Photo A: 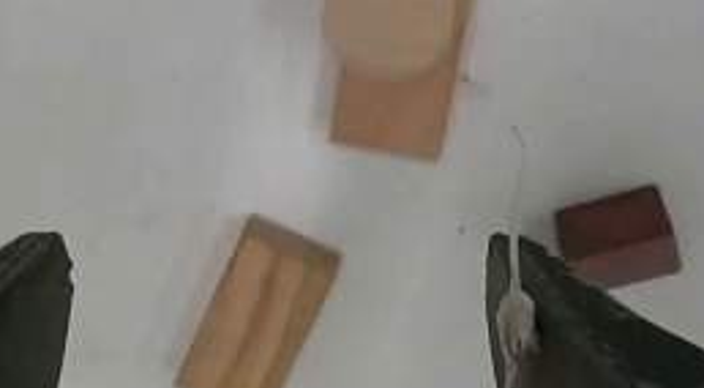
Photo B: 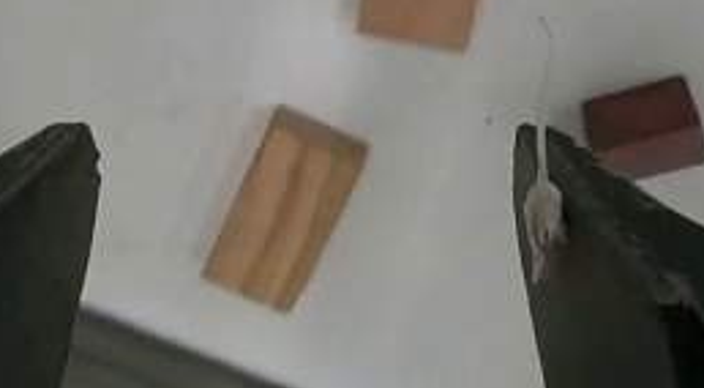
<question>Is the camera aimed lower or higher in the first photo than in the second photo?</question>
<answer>higher</answer>
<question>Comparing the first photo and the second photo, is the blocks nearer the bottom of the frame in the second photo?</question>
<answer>no</answer>
